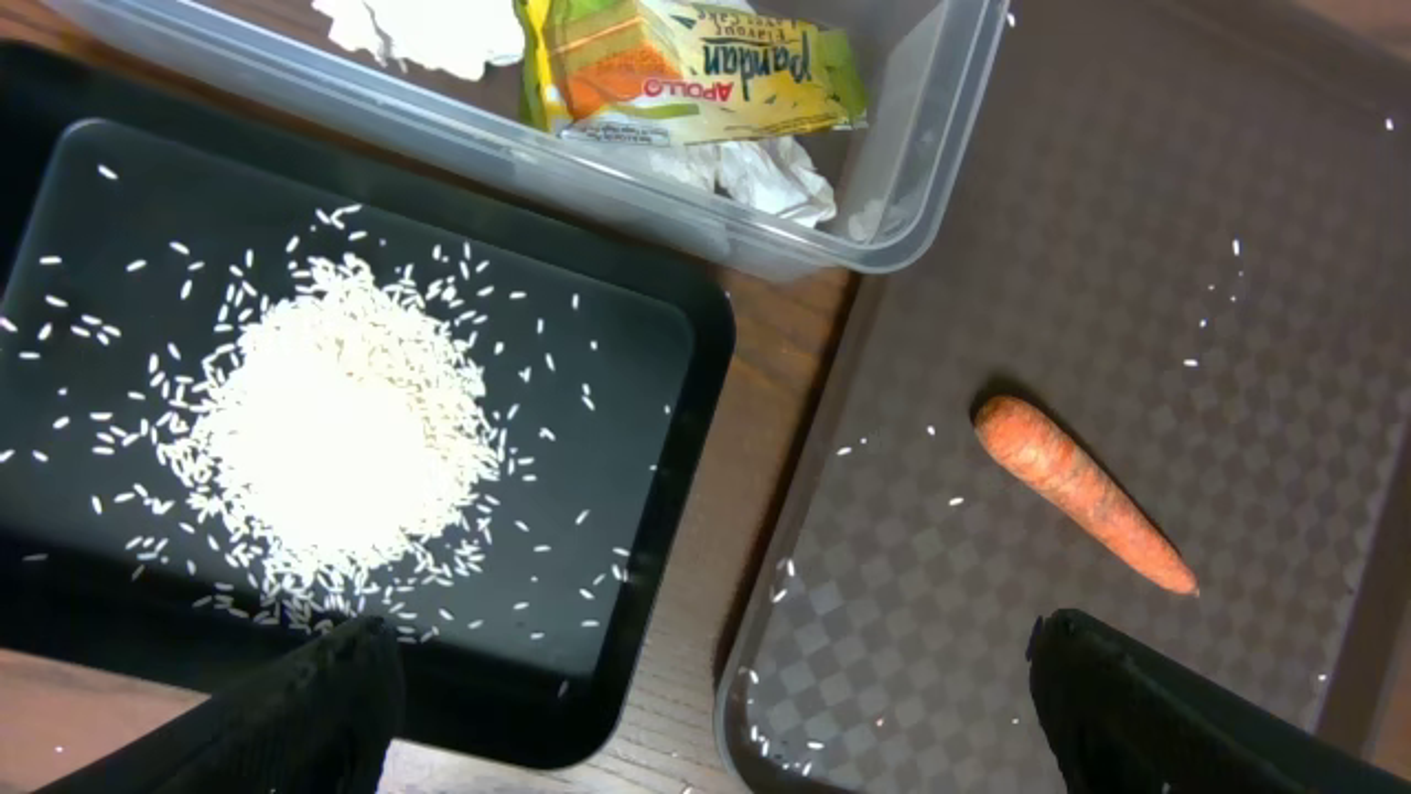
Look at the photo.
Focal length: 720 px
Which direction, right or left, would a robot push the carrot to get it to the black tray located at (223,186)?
left

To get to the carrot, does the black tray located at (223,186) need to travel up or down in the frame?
down

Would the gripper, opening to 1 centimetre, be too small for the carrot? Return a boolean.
True

